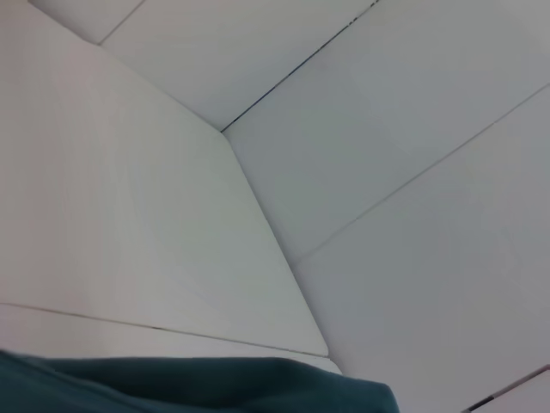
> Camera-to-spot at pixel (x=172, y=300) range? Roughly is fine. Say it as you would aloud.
Sixty-three centimetres.
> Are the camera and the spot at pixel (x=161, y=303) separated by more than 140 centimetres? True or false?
False.
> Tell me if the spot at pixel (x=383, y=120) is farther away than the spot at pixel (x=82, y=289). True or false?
True.
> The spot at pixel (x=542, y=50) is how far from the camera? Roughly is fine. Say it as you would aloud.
Ninety-two centimetres.
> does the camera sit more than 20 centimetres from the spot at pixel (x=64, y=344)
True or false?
True.
